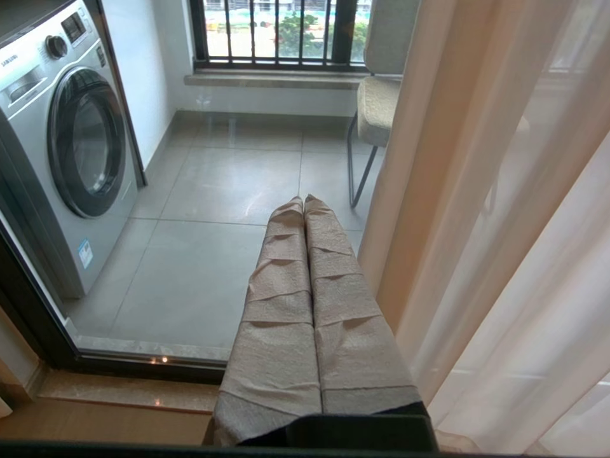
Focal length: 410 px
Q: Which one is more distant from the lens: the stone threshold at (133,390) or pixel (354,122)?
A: Pixel (354,122).
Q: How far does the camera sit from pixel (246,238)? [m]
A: 1.516 meters.
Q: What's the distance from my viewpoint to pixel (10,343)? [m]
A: 0.975 meters.
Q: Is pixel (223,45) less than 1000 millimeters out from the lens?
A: No.
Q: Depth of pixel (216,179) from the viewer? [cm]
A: 172.7 centimeters.
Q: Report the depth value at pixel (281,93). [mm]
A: 1887 millimeters.
